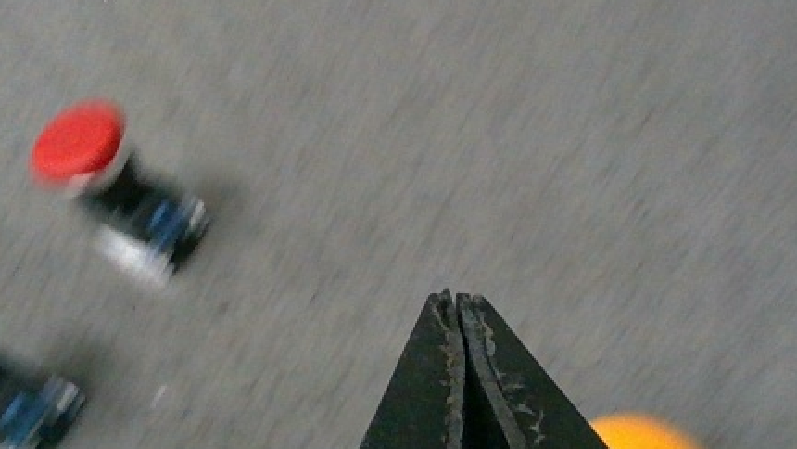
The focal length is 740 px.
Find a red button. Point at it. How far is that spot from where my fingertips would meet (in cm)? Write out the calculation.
Where the fingertips would meet: pixel (427, 317), depth ~ 10.0 cm
Red button: pixel (78, 143), depth ~ 28.3 cm
Ahead = object depth - fingertip depth = 28.3 - 10.0 = 18.3 cm
Right of the fingertips ~ -12.0 cm
Down from the fingertips ~ -2.5 cm
Straight-line distance = sqrt(ahead**2 + right**2 + down**2) = sqrt(18.3**2 + (-12.0)**2 + (-2.5)**2) = 22.0 cm
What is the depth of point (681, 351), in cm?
24.8
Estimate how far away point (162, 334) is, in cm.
30.8
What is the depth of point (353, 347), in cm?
28.1
